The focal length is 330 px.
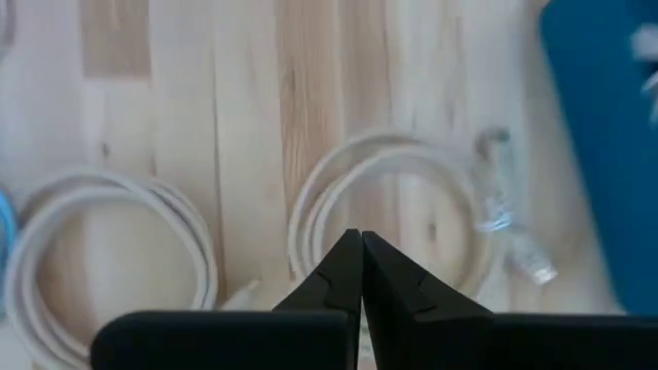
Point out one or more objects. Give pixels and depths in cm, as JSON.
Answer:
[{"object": "beige-white coil", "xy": [396, 220], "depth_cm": 23.6}]

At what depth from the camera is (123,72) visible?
22.9 centimetres

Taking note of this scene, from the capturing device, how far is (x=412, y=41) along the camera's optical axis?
0.778ft

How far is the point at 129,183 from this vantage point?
22.7 centimetres

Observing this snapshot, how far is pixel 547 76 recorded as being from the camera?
0.241 metres

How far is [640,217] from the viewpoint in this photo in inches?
8.10

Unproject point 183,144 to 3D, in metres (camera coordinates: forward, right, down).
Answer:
(0.231, -0.102, -0.029)

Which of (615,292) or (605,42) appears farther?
(615,292)

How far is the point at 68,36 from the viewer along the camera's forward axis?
22.8 cm

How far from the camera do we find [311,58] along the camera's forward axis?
0.234 m

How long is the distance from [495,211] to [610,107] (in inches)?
3.82

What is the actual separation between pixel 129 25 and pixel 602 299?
1.286ft

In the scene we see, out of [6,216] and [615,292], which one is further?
[615,292]

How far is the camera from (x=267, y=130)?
0.233 m

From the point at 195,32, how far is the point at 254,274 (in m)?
0.174

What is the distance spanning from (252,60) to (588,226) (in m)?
0.271

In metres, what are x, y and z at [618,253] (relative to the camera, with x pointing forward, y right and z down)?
(0.228, 0.199, 0.046)
